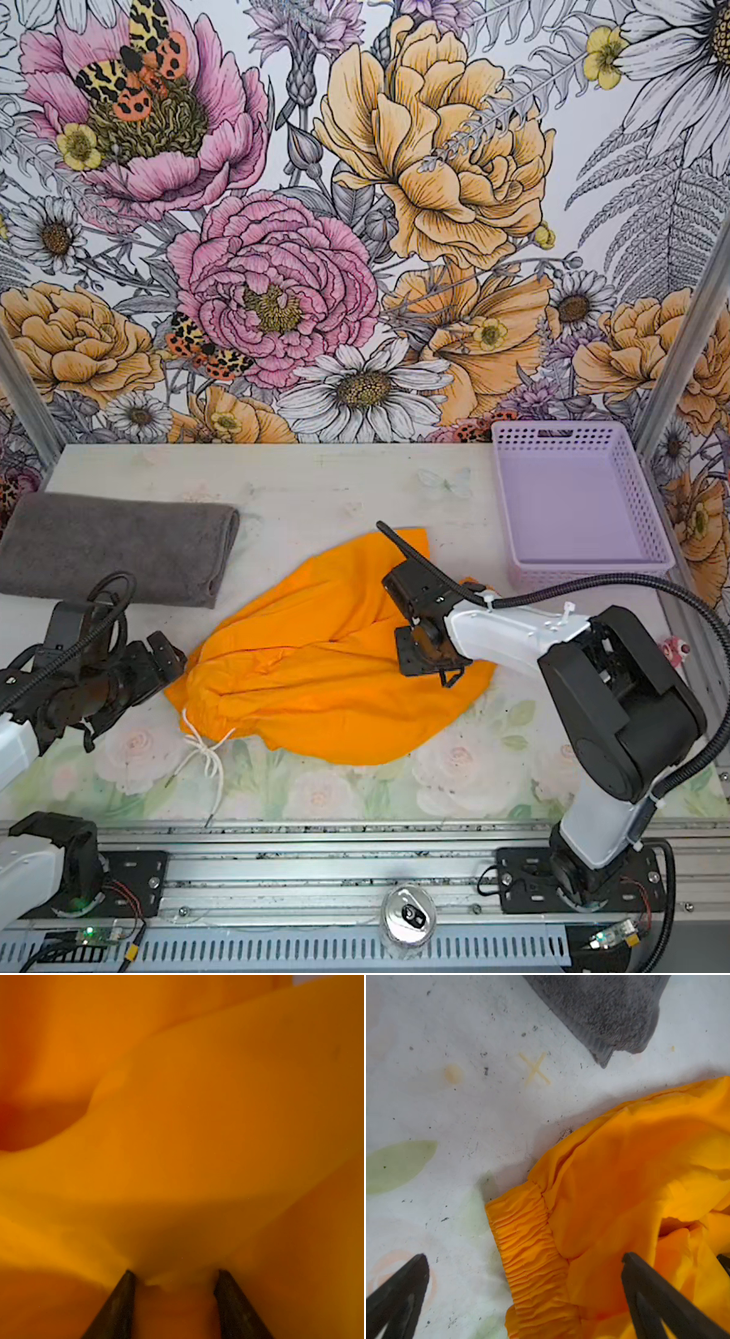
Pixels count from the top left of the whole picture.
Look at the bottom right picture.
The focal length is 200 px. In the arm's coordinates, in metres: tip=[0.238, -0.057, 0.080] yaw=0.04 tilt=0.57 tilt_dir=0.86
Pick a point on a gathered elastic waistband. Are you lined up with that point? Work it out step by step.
Gathered elastic waistband: at (526, 1227)
Where the gripper would land: (493, 1222)
Gap right in the picture ≈ 0.025 m
Gap up in the picture ≈ -0.006 m
Picture right, in the arm's axes = (cos(yaw), sin(yaw)) = (cos(0.04), sin(0.04)) = (0.999, 0.040)
Picture up, in the arm's axes = (-sin(yaw), cos(yaw)) = (-0.040, 0.999)
Move = gap right · picture right + gap up · picture up = 0.025 · (0.999, 0.040) + (-0.006) · (-0.040, 0.999) = (0.025, -0.005) m
New position = tip + move = (0.238, -0.057) + (0.025, -0.005) = (0.263, -0.062) m
Distance to move = √(0.025² + (-0.005)²) = 0.025 m
Lined up (within 0.02 m)? 0.025 ≥ 0.02, so no
